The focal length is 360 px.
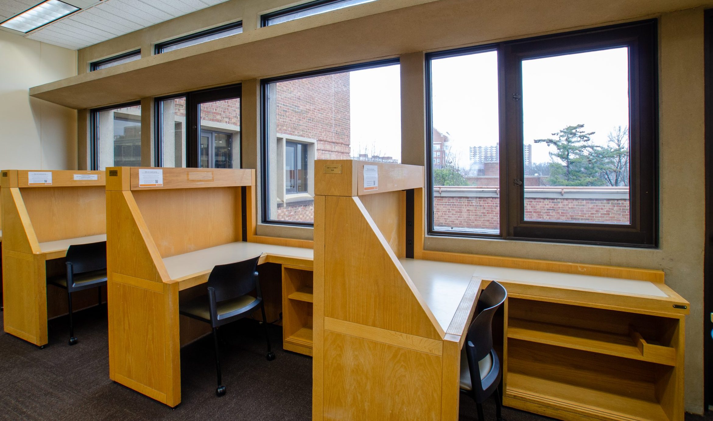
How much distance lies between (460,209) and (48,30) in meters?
4.92

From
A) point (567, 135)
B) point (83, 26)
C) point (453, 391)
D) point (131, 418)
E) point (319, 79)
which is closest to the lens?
point (453, 391)

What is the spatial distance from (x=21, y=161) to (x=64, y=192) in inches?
63.1

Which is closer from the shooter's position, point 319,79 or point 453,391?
point 453,391

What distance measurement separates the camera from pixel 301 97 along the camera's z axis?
340 centimetres

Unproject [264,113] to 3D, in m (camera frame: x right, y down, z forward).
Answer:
(-0.88, -0.93, 3.44)

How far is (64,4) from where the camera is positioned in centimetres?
340

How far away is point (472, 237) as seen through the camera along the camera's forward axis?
260 centimetres

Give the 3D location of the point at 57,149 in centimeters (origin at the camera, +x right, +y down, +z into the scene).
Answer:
(-387, -79, 464)

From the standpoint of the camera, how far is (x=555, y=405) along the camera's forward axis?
79.0 inches

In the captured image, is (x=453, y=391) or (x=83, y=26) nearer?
(x=453, y=391)

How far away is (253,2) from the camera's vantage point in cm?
333

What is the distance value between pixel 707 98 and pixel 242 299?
3086 mm

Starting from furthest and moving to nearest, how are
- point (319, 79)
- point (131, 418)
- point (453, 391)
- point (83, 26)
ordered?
point (83, 26)
point (319, 79)
point (131, 418)
point (453, 391)

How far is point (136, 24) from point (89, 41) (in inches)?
39.7

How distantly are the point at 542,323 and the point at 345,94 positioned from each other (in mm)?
2316

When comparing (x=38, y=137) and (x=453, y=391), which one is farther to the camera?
(x=38, y=137)

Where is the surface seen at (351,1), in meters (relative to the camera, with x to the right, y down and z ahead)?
(-0.04, -1.77, 3.05)

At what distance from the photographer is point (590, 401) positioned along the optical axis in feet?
6.64

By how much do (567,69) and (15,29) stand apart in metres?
5.54

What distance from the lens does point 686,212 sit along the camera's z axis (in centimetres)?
205

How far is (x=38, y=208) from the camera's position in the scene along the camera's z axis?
10.5ft

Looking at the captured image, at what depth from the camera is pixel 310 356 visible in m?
2.70
